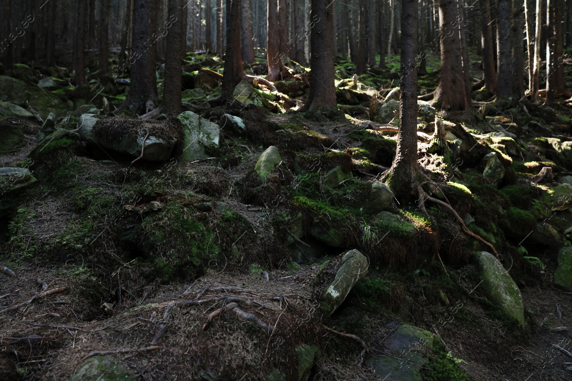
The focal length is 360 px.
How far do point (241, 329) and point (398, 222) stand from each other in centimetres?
324

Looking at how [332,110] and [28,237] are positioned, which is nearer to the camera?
[28,237]

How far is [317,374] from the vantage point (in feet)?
11.5

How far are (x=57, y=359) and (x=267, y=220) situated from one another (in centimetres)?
288

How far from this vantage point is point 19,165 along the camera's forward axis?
586 cm

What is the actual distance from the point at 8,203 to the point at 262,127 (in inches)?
174

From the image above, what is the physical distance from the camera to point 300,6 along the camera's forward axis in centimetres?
3183

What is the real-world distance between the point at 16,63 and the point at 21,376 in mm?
16405

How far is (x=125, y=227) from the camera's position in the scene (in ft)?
15.0

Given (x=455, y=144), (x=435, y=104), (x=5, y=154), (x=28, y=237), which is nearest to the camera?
(x=28, y=237)

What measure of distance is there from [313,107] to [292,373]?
719 cm

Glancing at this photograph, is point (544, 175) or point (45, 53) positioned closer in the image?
point (544, 175)

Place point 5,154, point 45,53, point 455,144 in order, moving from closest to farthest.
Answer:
point 5,154 < point 455,144 < point 45,53

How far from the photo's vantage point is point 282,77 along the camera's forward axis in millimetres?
12781

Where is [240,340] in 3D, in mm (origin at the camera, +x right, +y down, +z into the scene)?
(-395, 1303, 3109)

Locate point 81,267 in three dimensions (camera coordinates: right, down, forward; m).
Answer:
(-2.27, 0.86, 3.99)

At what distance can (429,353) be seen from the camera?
3957 mm

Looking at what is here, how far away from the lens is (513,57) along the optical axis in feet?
49.4

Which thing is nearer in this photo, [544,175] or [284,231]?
[284,231]

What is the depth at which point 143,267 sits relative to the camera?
4.16 metres

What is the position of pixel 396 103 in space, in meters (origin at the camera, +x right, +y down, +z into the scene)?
(3.02, -2.40, 9.84)

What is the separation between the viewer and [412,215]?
5.78 m

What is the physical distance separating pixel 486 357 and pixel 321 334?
8.20 feet
